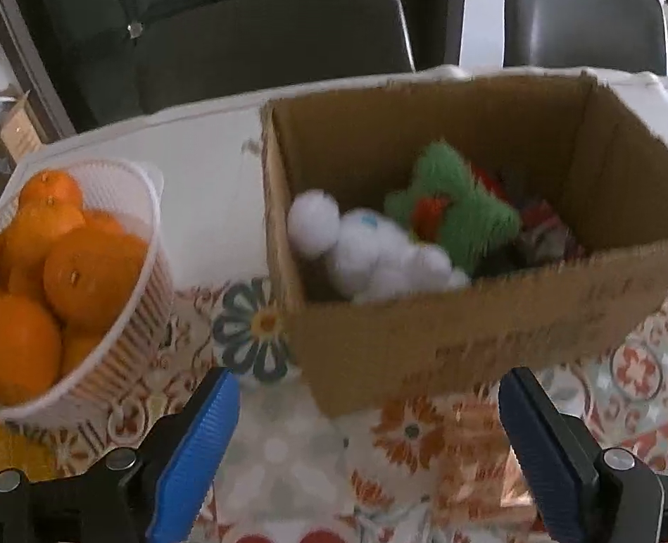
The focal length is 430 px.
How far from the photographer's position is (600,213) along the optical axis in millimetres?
277

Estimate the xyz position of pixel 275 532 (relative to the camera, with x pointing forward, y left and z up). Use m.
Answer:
(0.241, 0.041, -0.168)

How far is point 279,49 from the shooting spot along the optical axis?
1.639ft

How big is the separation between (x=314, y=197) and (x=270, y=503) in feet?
0.640

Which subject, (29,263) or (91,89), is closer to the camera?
(29,263)

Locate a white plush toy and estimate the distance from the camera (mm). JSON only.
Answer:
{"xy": [374, 248], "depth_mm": 247}

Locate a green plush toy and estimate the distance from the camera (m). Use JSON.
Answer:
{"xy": [459, 206], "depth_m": 0.255}

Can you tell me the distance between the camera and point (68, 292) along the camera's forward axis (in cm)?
23.4

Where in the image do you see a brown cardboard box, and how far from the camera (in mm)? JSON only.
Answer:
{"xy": [515, 332], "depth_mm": 201}

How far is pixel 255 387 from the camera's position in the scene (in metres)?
0.301

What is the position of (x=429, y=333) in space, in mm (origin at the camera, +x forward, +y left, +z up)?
(184, -41, -27)

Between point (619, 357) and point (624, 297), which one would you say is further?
point (619, 357)

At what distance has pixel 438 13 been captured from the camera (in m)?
1.267

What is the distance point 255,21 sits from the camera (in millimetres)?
476

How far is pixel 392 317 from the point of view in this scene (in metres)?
0.166

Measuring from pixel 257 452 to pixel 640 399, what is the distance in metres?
0.283

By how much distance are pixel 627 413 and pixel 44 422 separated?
0.434 meters

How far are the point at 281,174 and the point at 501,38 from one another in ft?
4.574

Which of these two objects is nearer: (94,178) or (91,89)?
(94,178)

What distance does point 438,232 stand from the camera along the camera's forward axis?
0.267 metres
